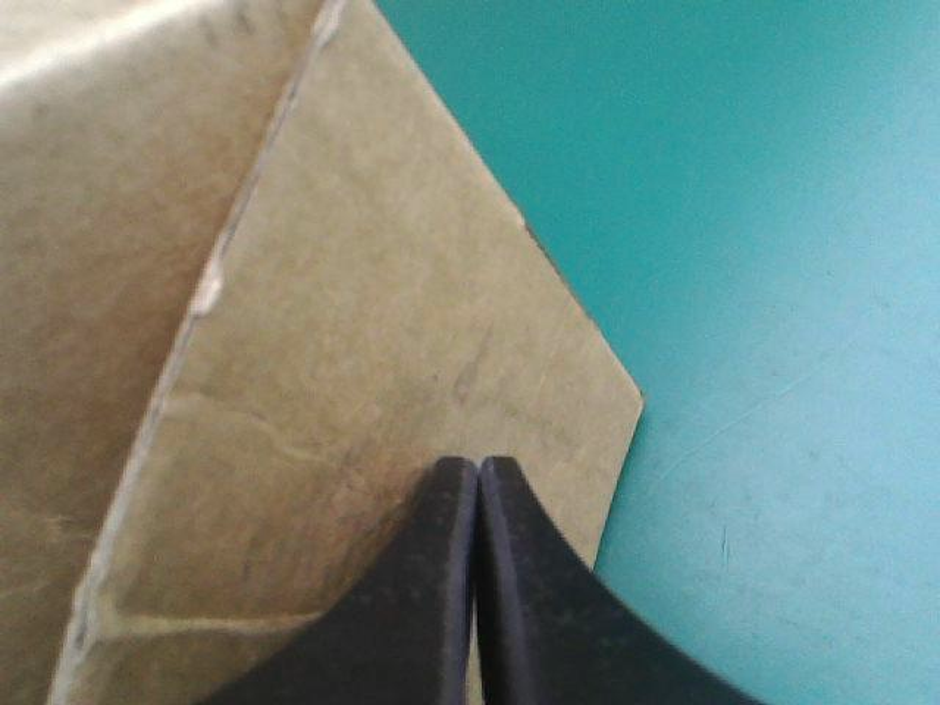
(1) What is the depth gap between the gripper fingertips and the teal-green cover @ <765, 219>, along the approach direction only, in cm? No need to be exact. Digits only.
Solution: 15
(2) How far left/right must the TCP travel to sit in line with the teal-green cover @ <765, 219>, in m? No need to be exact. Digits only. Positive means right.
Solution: +0.10
